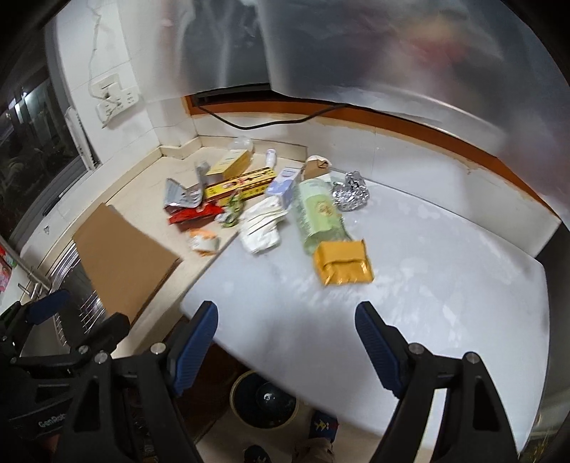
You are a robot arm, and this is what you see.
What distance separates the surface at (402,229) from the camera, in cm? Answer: 31.8 cm
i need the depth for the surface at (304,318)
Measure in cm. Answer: 25.2 cm
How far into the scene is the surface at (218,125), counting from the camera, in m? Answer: 0.528 m
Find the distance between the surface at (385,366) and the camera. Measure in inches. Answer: 2.9 in
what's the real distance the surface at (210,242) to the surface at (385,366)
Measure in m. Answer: 0.292 m
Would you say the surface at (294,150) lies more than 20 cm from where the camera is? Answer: yes
